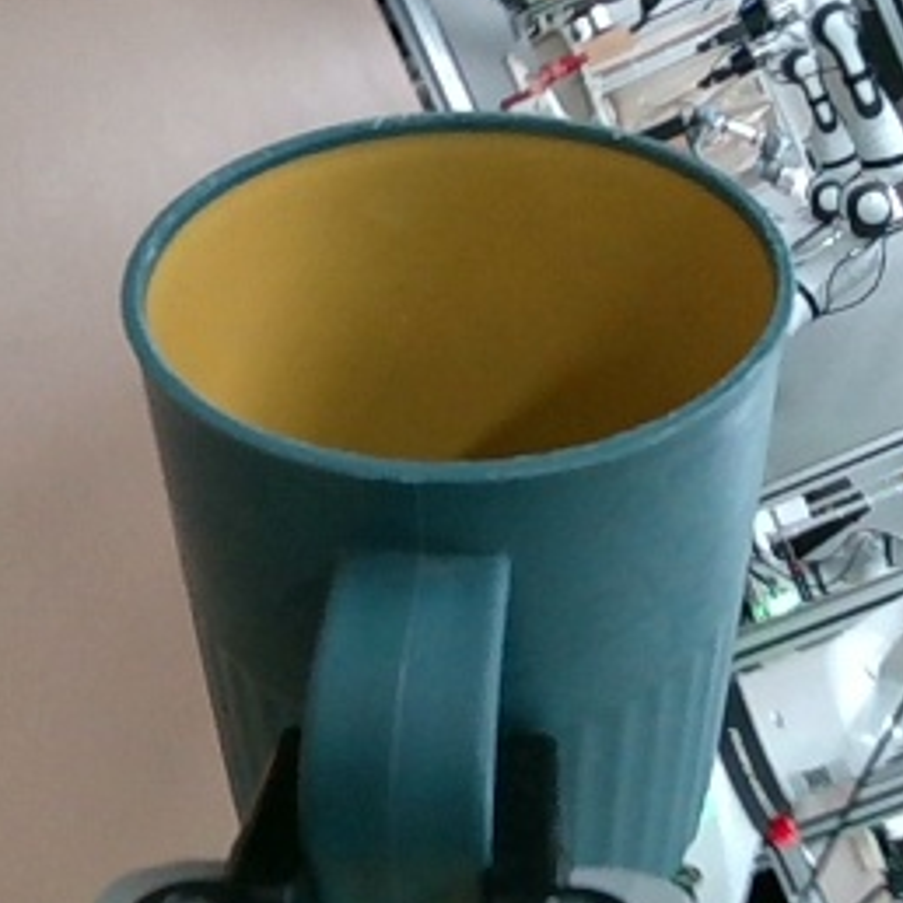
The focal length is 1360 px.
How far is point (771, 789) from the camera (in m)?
1.182
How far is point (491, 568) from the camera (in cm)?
13.5
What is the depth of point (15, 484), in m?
0.502
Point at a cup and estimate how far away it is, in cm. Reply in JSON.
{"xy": [460, 358], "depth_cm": 21.1}
